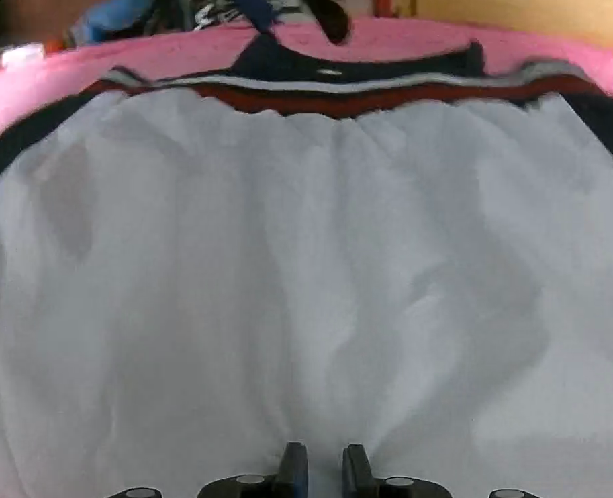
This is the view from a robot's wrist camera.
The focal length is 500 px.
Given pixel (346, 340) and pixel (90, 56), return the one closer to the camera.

Pretty sure it's pixel (346, 340).

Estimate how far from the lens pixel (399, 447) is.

That's 0.127 m.

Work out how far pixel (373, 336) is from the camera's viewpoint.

I'd estimate 0.148 m.

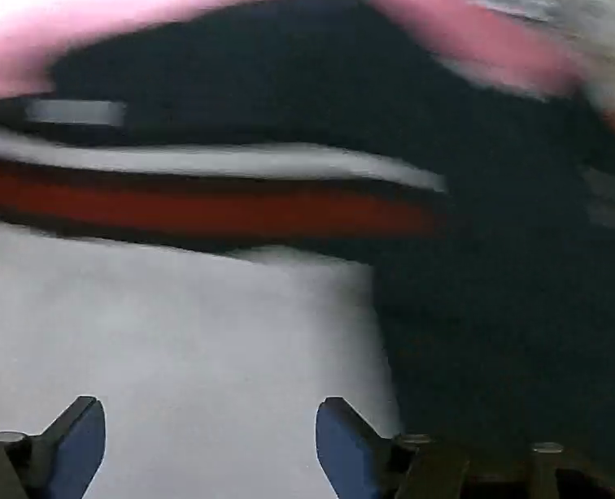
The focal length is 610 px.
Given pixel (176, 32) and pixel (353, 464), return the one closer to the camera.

Pretty sure it's pixel (353, 464).

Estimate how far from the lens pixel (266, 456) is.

That's 0.200 m.

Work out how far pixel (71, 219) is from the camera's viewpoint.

I'd estimate 0.232 m.

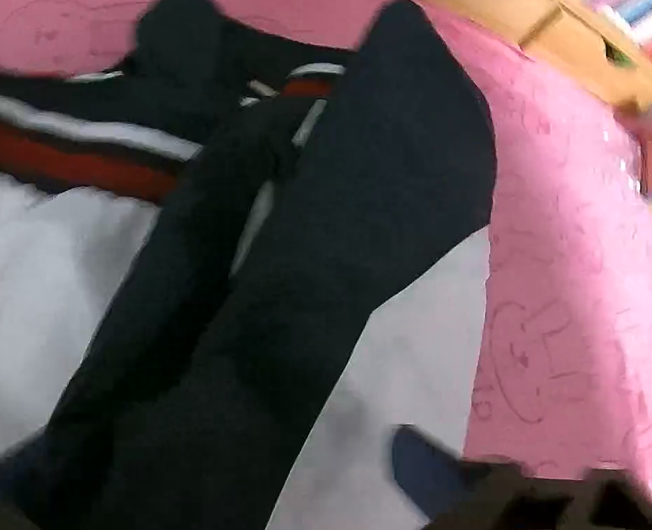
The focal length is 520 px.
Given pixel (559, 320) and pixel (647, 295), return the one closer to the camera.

Pretty sure it's pixel (559, 320).

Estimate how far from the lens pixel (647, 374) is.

That's 0.376 m.

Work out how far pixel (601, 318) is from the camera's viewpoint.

I'd estimate 0.360 m.

